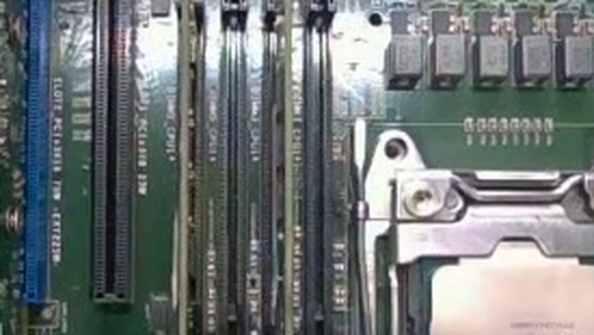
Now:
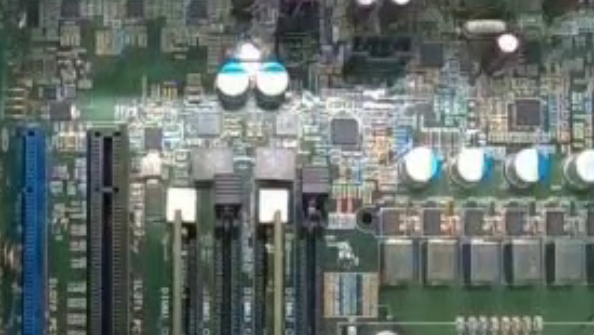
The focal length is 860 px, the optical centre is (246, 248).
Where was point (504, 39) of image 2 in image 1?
out of view
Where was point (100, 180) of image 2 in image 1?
out of view
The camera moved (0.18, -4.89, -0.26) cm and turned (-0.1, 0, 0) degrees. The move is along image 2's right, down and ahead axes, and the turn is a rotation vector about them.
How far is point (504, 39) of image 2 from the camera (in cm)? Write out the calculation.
In image 1: out of view, so can't triangulate
Depth ~ 20.3 cm
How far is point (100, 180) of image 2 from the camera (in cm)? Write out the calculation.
In image 1: out of view, so can't triangulate
Depth ~ 20.5 cm
